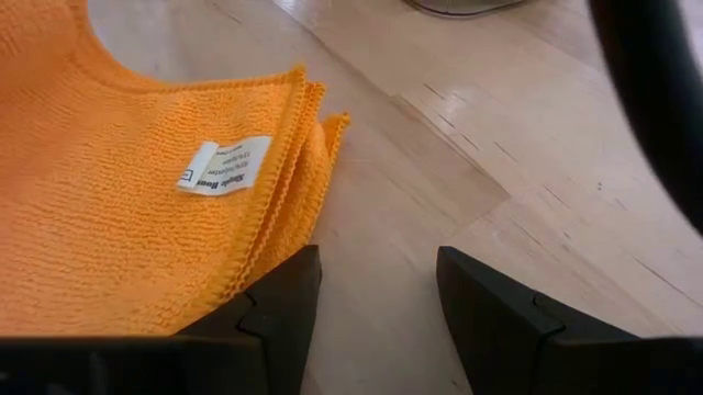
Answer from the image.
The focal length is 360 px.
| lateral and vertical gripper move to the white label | 5.5 centimetres left and 2.3 centimetres up. |
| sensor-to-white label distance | 12.6 centimetres. |
